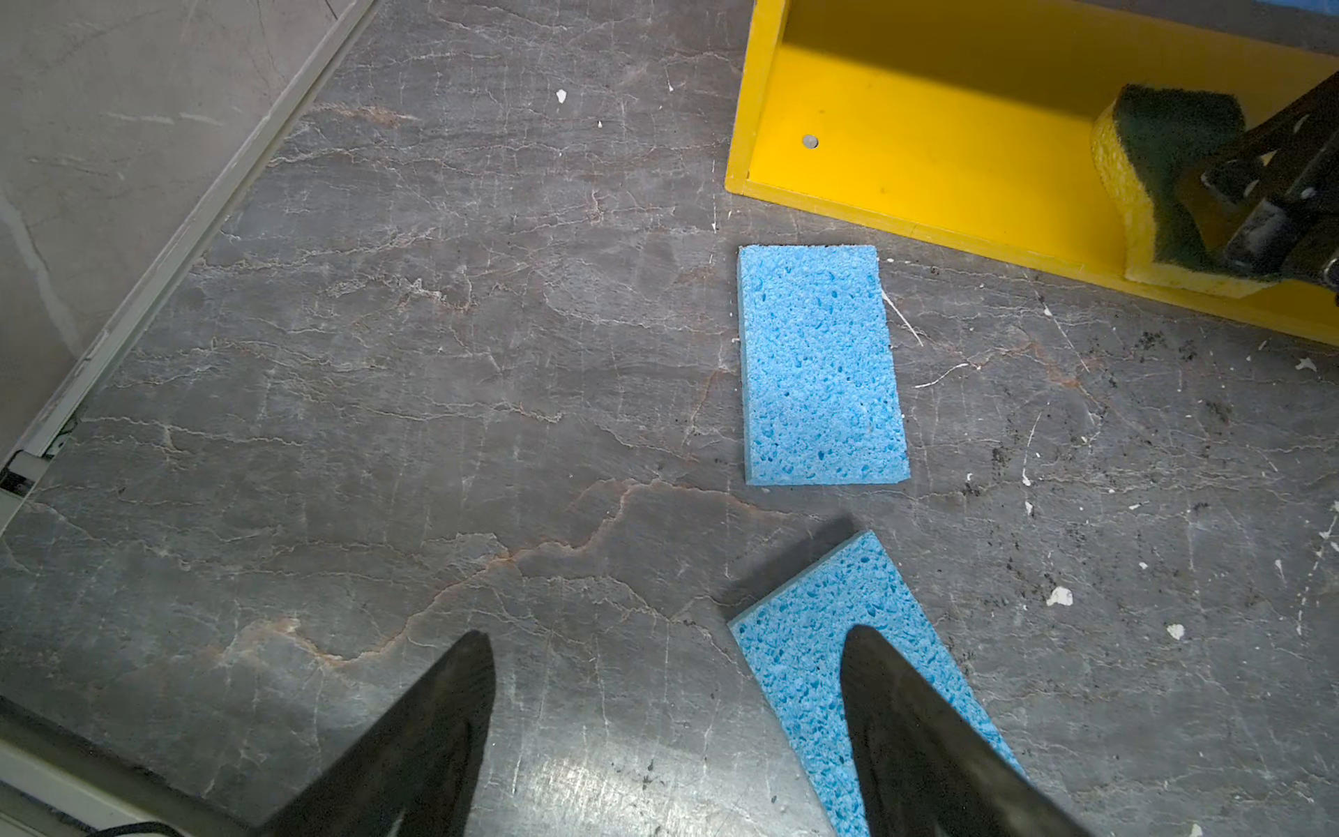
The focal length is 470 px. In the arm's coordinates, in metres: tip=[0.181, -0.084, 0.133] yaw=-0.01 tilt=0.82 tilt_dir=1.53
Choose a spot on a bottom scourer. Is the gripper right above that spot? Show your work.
Bottom scourer: at (1152, 172)
Where the gripper would land: (652, 620)
Error right in the image ≈ 0.264 m
Error up in the image ≈ 0.204 m
Image right, in the arm's axes = (cos(yaw), sin(yaw)) = (cos(-0.01), sin(-0.01)) = (1.000, -0.010)
Image up, in the arm's axes = (-sin(yaw), cos(yaw)) = (0.010, 1.000)
Move = error right × image right + error up × image up = 0.264 × (1.000, -0.010) + 0.204 × (0.010, 1.000) = (0.266, 0.201) m
Target = tip + move = (0.181, -0.084) + (0.266, 0.201) = (0.447, 0.117) m
Length of the move = √(0.266² + 0.201²) = 0.333 m
Lined up (within 0.02 m)? 0.333 ≥ 0.02, so no
